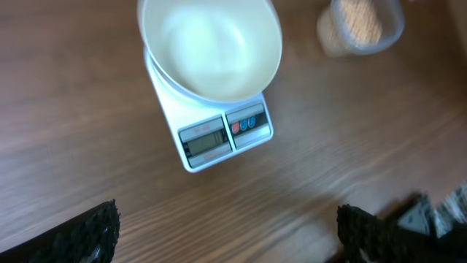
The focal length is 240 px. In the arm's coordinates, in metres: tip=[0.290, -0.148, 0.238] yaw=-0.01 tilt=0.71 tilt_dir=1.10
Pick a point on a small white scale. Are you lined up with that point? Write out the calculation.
Small white scale: pixel (217, 130)
Spot straight below the gripper: (169, 183)
Error right in the picture ≈ 0.062 m
Error up in the picture ≈ 0.075 m
Picture right, in the arm's axes = (cos(yaw), sin(yaw)) = (cos(-0.01), sin(-0.01)) = (1.000, -0.010)
Picture up, in the arm's axes = (-sin(yaw), cos(yaw)) = (0.010, 1.000)
Move = error right * picture right + error up * picture up = 0.062 * (1.000, -0.010) + 0.075 * (0.010, 1.000) = (0.063, 0.074) m
New position = tip + move = (0.290, -0.148) + (0.063, 0.074) = (0.353, -0.074) m
Length of the move = sqrt(0.063^2 + 0.074^2) = 0.097 m
Lined up (within 0.02 m)? 0.097 >= 0.02, so no
